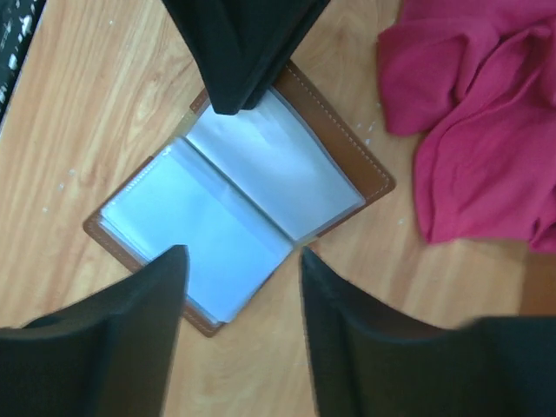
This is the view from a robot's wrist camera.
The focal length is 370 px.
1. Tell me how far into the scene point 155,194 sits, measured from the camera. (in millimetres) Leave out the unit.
209
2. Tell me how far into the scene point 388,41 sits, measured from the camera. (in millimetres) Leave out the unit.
220
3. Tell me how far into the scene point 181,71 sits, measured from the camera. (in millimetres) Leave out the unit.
222
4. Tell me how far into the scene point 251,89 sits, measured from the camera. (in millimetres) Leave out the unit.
164
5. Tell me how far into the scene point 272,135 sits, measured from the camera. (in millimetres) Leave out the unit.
193
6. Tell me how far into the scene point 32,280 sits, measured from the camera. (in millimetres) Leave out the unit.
215
